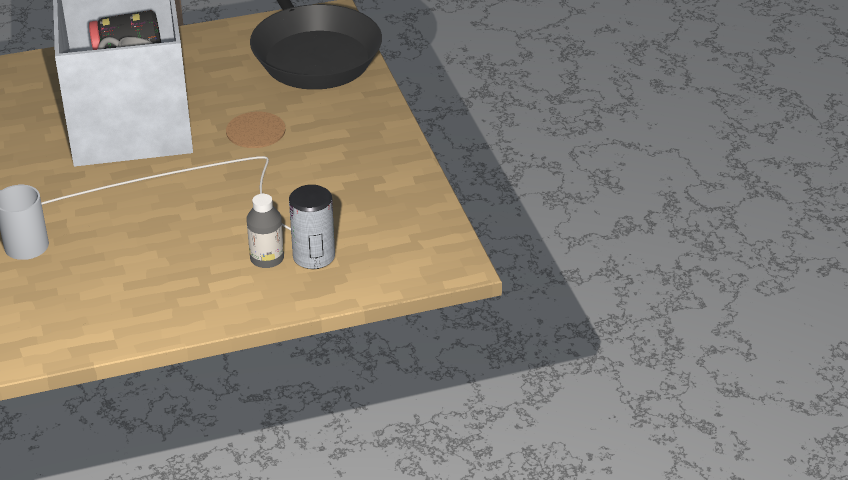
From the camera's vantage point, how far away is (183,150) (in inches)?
110.86

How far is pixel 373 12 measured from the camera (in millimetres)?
4930

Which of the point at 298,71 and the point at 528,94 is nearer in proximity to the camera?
the point at 298,71

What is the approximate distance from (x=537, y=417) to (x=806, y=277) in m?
0.817

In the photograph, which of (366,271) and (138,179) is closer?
(366,271)

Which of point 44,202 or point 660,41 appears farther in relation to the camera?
point 660,41

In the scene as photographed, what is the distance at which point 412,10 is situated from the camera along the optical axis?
16.201 ft

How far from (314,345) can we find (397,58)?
120.5cm

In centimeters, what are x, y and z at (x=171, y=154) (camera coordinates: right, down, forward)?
(-42.7, -14.5, 281.6)

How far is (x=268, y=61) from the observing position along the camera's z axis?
3031mm

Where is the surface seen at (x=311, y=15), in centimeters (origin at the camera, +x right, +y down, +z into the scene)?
(-21.0, -41.9, 310.5)

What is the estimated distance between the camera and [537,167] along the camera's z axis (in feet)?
14.241

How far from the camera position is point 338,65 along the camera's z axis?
3020mm

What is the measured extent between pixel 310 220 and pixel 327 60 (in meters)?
0.593

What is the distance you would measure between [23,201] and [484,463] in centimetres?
130.7

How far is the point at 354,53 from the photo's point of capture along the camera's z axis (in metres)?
3.050

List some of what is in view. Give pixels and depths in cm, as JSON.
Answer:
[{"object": "bottle", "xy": [265, 233], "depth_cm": 254.6}, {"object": "pan", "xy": [315, 45], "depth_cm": 307.2}]

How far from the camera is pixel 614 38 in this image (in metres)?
4.817
